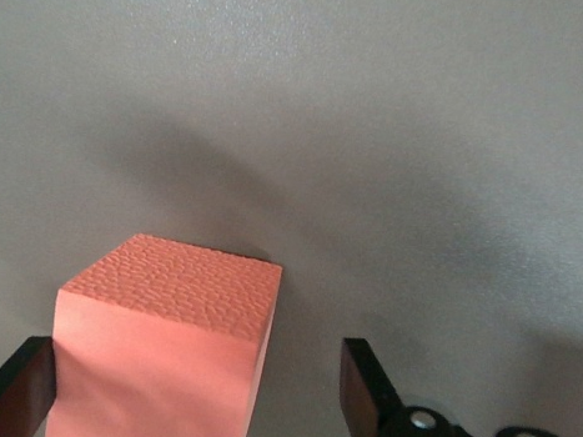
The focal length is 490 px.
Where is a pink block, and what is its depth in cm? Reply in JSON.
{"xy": [164, 326], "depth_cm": 13.8}
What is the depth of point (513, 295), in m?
0.187
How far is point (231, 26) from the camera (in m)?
0.179
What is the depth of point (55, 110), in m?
0.192
